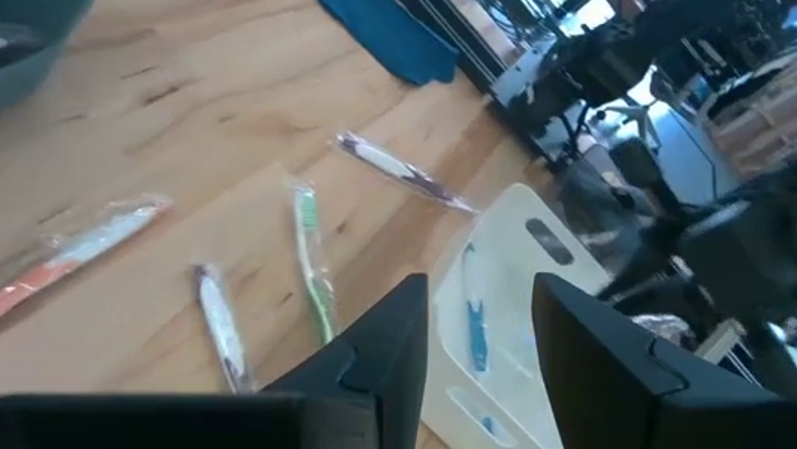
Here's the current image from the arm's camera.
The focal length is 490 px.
how far is the green brush at (311,276) in front of gripper along the direction its pointing
20.4cm
quick check: the green brush at (311,276) left or right of the tool tip
left
